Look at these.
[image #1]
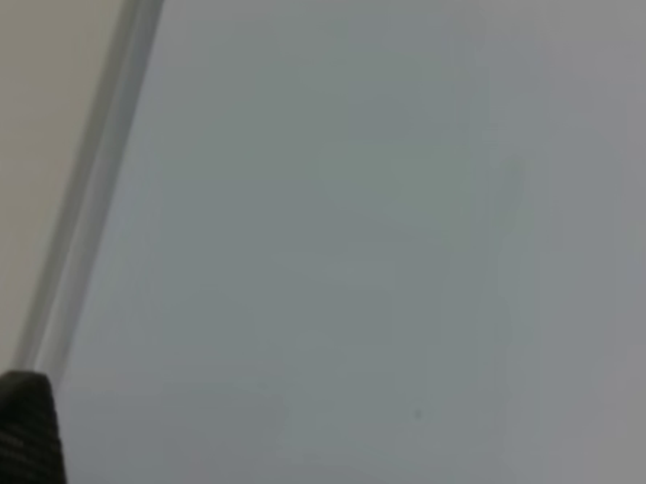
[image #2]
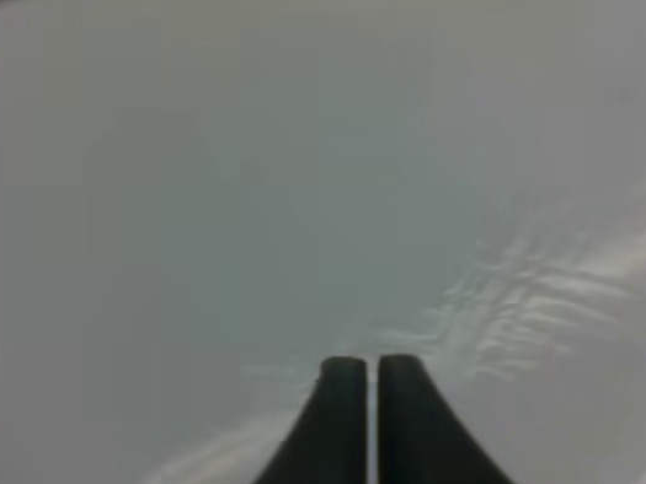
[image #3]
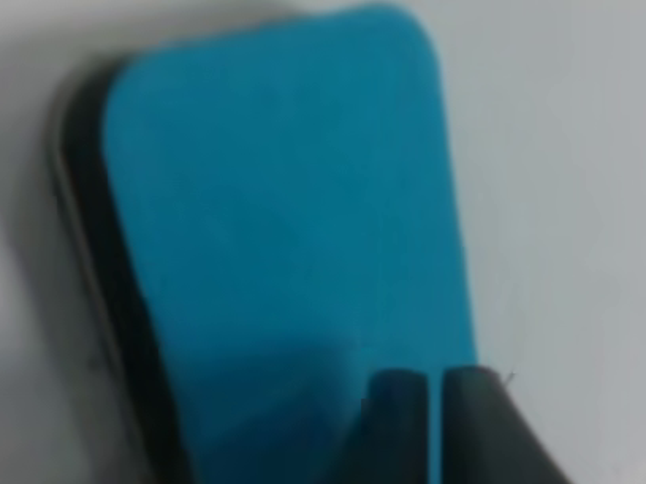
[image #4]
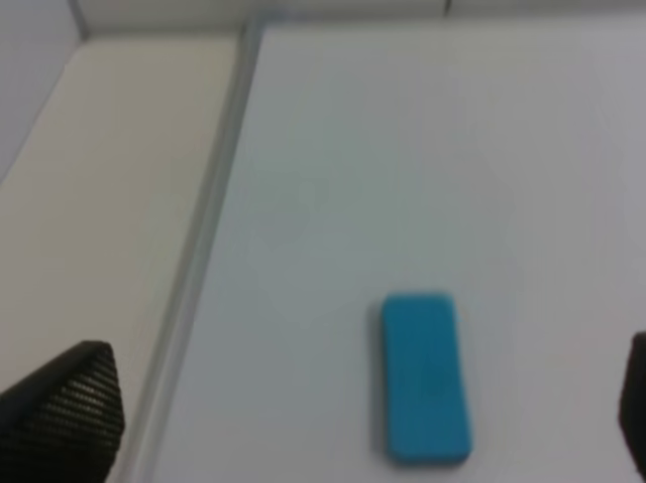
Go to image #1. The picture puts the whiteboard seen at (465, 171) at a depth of forty centimetres.
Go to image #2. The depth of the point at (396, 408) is ten centimetres.
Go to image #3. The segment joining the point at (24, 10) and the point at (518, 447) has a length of nine centimetres.
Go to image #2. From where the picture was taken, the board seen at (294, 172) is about thirty-nine centimetres away.
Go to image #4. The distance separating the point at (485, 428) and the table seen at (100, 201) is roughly thirty-nine centimetres.
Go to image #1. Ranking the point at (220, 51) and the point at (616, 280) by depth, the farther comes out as the point at (220, 51).
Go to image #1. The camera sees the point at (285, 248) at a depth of thirty-nine centimetres.
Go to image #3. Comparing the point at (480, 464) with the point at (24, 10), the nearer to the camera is the point at (480, 464).
